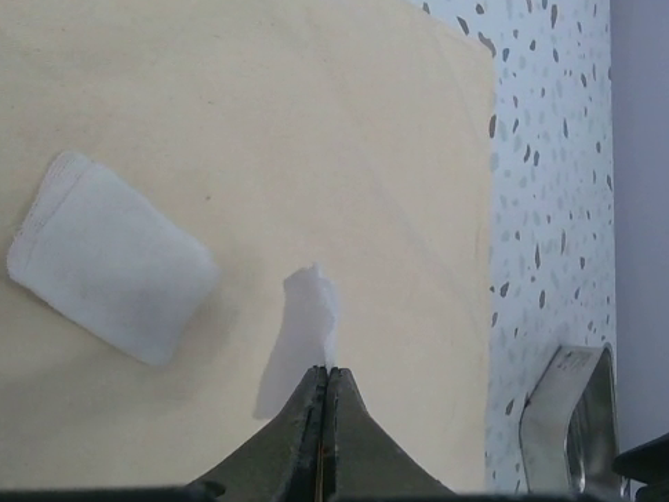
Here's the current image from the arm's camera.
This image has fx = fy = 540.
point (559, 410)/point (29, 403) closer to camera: Point (29, 403)
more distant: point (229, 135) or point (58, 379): Point (229, 135)
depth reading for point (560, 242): 55.3 centimeters
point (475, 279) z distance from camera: 39.1 centimeters
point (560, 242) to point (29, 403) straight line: 51.1 centimeters
